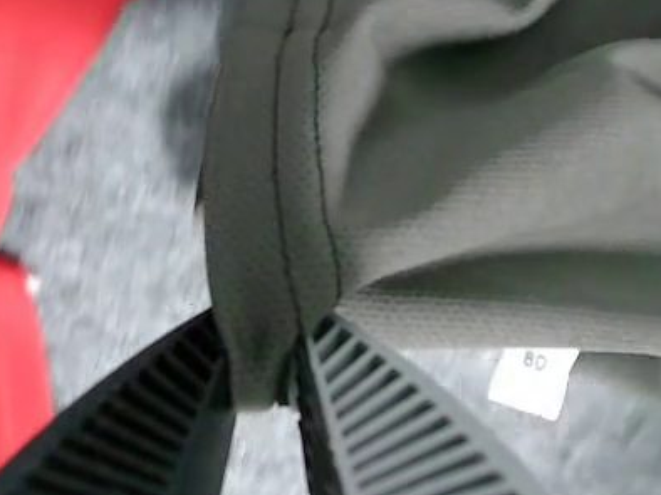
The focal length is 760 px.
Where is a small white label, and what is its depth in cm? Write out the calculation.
Pixel: (536, 383)
Endpoints: (494, 364), (565, 386)
Span in the image = √((565 − 494)² + (386 − 364)²) = 74 px
Actual span ≈ 2.1 cm
Distance = focal length × actual span / span in the image = 760 × 2.1 / 74 = 21.6 cm
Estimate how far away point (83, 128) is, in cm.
18.7
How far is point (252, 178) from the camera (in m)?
0.135
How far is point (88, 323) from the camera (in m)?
0.206
